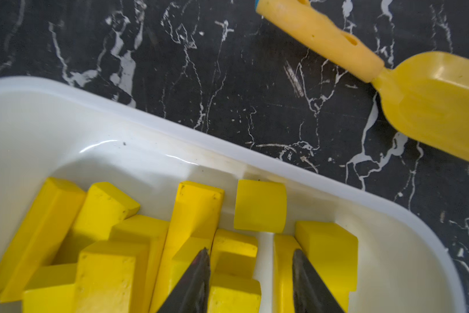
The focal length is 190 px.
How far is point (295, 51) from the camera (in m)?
0.154
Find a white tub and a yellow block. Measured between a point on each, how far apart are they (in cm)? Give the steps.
White tub: pixel (55, 130), depth ≈ 10.1 cm
Yellow block: pixel (261, 202), depth ≈ 11.6 cm
Difference across the image ≈ 11.5 cm
Depth difference = 11.6 - 10.1 = 1.5 cm
Total distance = √(difference across the image² + depth difference²) = √(11.5² + 1.5²) = 11.6 cm
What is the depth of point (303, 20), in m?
0.126
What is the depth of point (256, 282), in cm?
12.1
